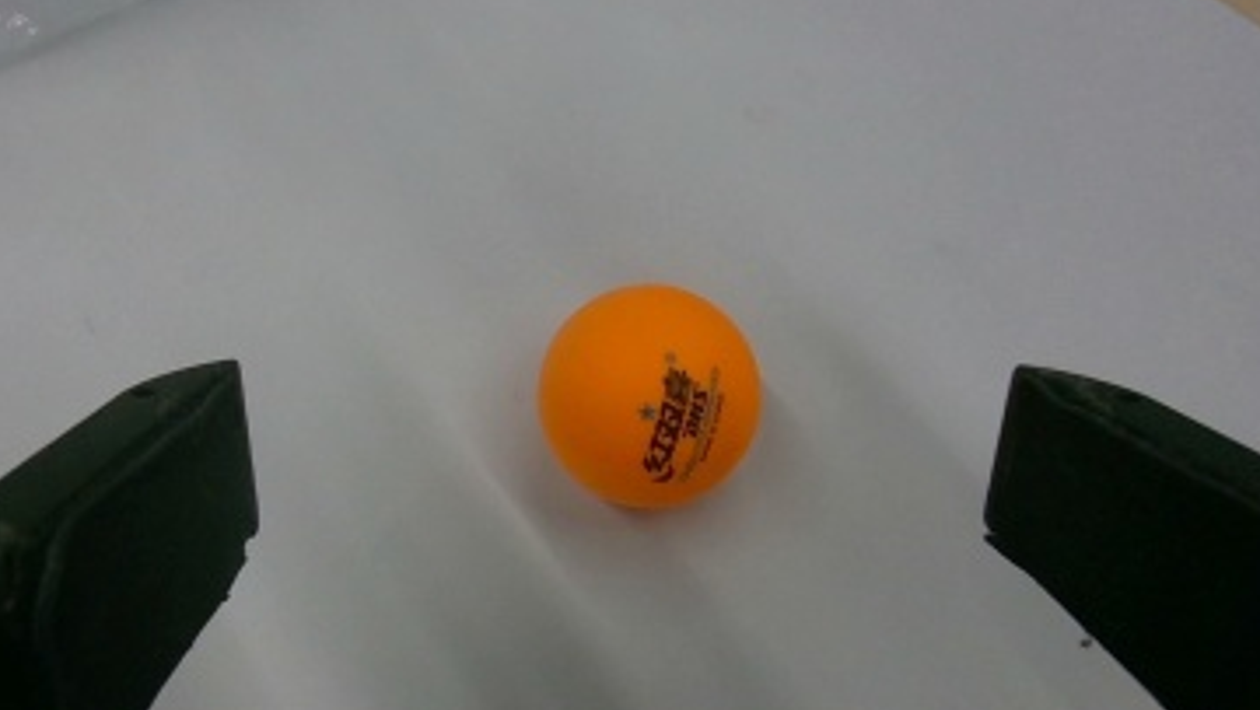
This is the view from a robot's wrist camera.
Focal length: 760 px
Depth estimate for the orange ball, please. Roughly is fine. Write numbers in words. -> one hundred twenty millimetres
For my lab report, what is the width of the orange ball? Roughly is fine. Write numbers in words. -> thirty-seven millimetres
